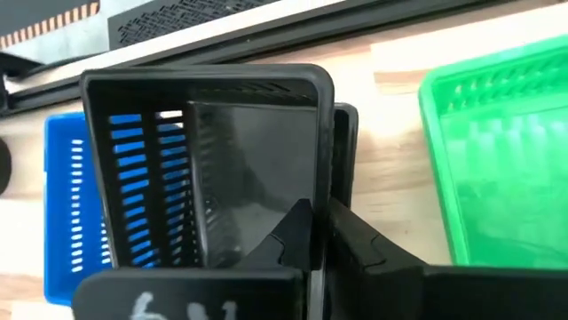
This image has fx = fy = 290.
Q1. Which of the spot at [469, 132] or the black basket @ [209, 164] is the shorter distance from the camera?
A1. the black basket @ [209, 164]

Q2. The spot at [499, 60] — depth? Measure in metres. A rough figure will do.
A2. 0.14m

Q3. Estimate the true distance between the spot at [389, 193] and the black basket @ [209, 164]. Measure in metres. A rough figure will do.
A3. 0.13m

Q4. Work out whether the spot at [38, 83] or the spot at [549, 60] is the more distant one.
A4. the spot at [38, 83]

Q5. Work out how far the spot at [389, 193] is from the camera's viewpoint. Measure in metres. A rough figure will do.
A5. 0.22m

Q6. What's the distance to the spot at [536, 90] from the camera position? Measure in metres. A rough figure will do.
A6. 0.18m

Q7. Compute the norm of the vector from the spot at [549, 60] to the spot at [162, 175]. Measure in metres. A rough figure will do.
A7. 0.20m

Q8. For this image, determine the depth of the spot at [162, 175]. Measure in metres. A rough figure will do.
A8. 0.16m

